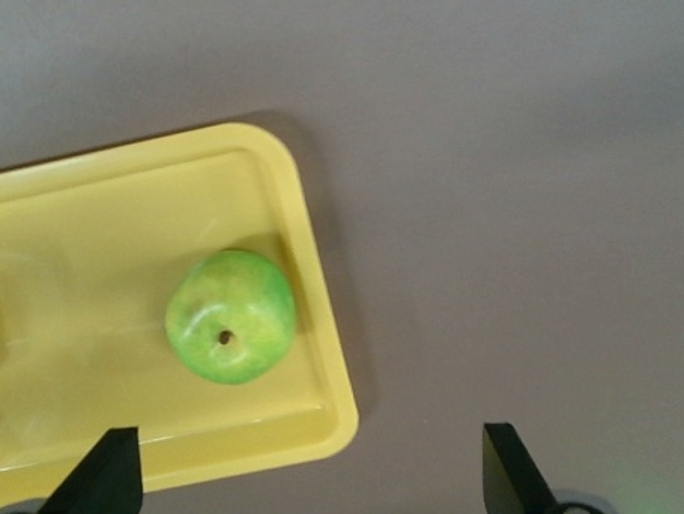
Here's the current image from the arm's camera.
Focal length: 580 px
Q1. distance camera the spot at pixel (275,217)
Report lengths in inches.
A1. roughly 15.3 in

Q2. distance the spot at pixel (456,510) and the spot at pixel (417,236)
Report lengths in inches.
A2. roughly 10.7 in

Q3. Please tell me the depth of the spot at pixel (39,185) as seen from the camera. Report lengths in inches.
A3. roughly 13.9 in

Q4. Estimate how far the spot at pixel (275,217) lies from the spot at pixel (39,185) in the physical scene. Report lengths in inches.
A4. roughly 5.7 in

